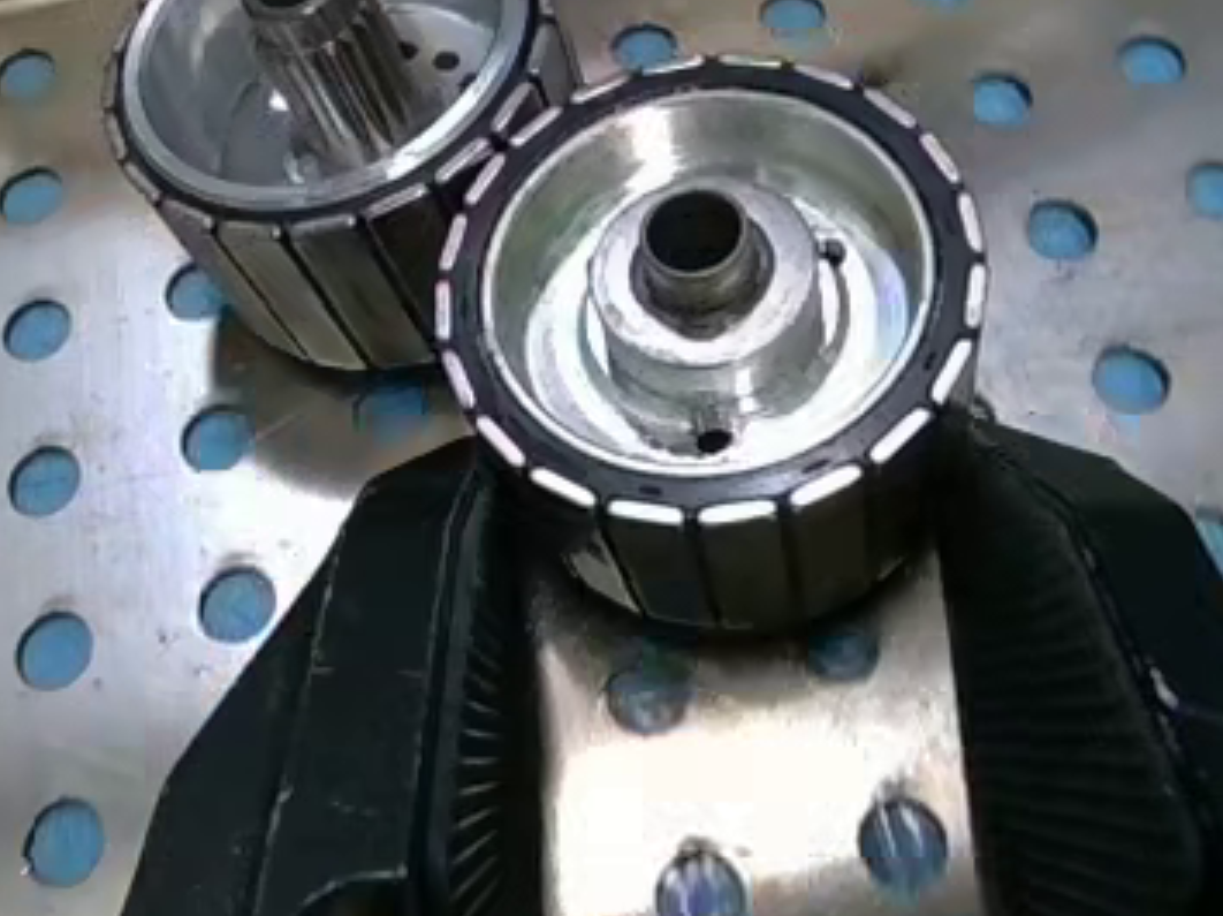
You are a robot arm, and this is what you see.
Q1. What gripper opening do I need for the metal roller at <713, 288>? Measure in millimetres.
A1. 37 mm

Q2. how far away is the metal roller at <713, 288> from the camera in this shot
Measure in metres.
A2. 0.090 m

